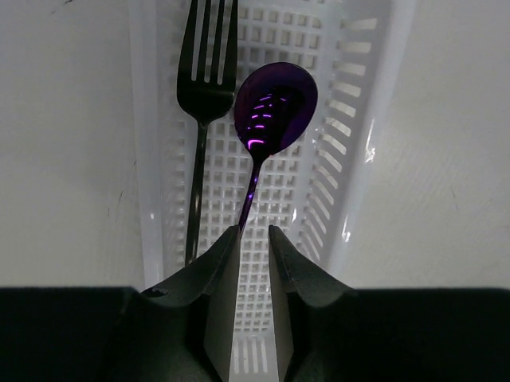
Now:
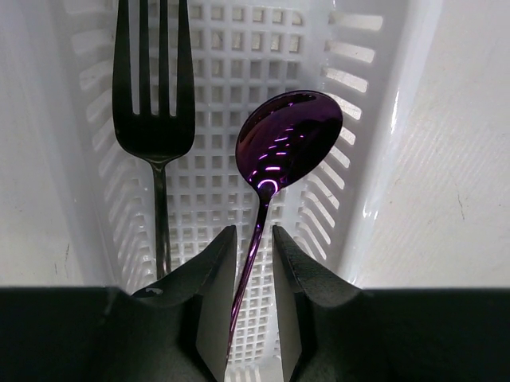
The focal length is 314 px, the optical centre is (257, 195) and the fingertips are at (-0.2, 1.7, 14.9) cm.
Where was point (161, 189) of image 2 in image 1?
[202, 148]
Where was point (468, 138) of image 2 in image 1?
[457, 133]
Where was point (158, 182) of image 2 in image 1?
[201, 142]
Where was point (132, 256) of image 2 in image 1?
[168, 209]
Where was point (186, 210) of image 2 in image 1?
[218, 170]
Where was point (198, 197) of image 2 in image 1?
[228, 160]
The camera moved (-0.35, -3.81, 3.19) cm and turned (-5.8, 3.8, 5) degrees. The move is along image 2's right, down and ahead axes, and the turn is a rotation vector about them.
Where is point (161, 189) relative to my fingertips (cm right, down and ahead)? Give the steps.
In image 1: (202, 148)
Lens distortion: small
With the camera's turn undone = (202, 148) rotated by (5.8, -3.8, -5) degrees = (173, 120)
Disparity in y = 120 - 189 = -69 px
Pixels from centre = 120 - 195 = -75 px
Depth = (focal length * move down - pixels from centre * move ahead) / disparity = (314 * (-3.81) - (-75) * 3.19) / (-69) = (-1196.34 - (-239.25)) / (-69) = -957.09 / (-69) = 13.9 cm
Right of the camera = (x - centre x) * depth / focal length = (161 - 257) * 13.9 / 314 = -4.2 cm
Down from the camera = (y - centre y) * depth / focal length = (189 - 195) * 13.9 / 314 = -0.3 cm
Offset = (right, down, depth) - fingertips = (-4.2, -0.3, 13.9) - (-0.2, 1.7, 14.9) = (-4.0, -2.0, -1.0) cm
If I closed now, would that point be between the fingertips? no
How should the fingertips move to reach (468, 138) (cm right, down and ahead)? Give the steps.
In image 1: (457, 133)
Lens distortion: small
With the camera's turn undone = (457, 133) rotated by (5.8, -3.8, -5) degrees = (427, 86)
Disparity in y = 86 - 138 = -52 px
Pixels from centre = 86 - 195 = -109 px
Depth = (focal length * move down - pixels from centre * move ahead) / disparity = (314 * (-3.81) - (-109) * 3.19) / (-52) = (-1196.34 - (-347.71)) / (-52) = -848.63 / (-52) = 16.3 cm
Right of the camera ~ 11.1 cm
Down from the camera ~ -3.0 cm
Offset = (right, down, depth) - fingertips = (11.1, -3.0, 16.3) - (-0.2, 1.7, 14.9) = (11.3, -4.7, 1.4) cm
If I closed now, would that point be between the fingertips? no
